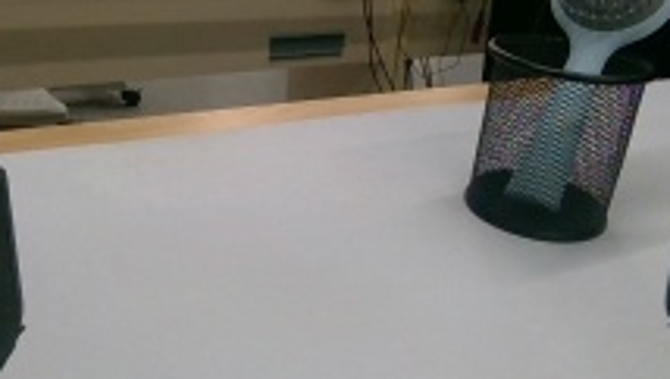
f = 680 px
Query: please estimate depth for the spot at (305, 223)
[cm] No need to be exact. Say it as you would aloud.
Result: thirty-eight centimetres
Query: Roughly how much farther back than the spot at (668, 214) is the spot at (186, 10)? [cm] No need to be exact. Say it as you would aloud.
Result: one hundred six centimetres
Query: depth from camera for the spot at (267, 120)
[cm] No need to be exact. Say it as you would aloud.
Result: fifty-eight centimetres
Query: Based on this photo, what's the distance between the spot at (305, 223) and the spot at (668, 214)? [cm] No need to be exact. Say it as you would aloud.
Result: twenty-three centimetres
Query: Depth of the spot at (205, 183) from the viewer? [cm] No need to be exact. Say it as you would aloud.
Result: forty-two centimetres
